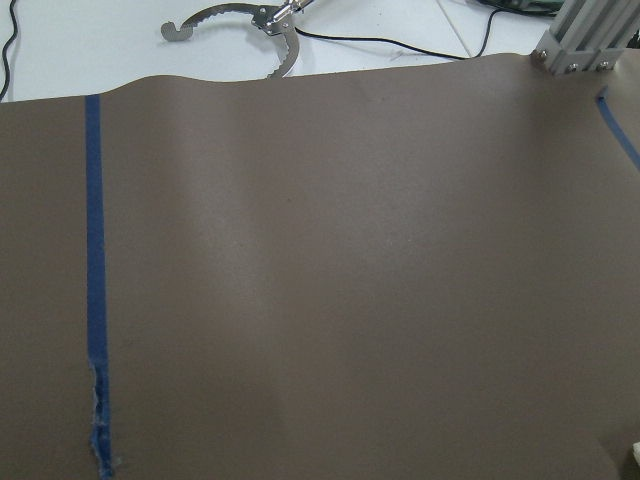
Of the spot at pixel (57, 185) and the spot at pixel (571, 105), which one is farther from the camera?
spot at pixel (571, 105)

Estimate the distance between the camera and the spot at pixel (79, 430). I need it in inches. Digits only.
8.9

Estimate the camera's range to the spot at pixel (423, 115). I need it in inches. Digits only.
14.2

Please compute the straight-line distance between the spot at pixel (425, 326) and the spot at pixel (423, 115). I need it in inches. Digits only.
6.8

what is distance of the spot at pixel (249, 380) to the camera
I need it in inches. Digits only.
9.8

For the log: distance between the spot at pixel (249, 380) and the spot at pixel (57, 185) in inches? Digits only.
7.0

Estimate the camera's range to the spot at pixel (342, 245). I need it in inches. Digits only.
11.6

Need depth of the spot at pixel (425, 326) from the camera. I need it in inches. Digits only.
10.8

